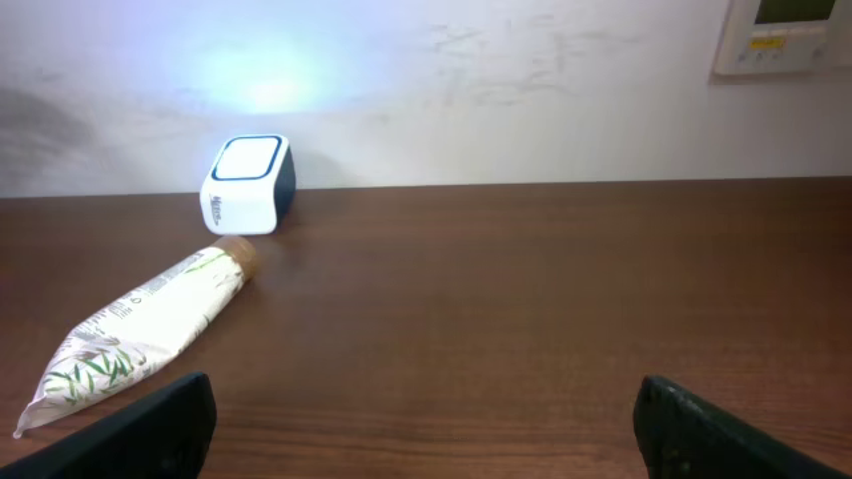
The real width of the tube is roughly 6.4 centimeters.
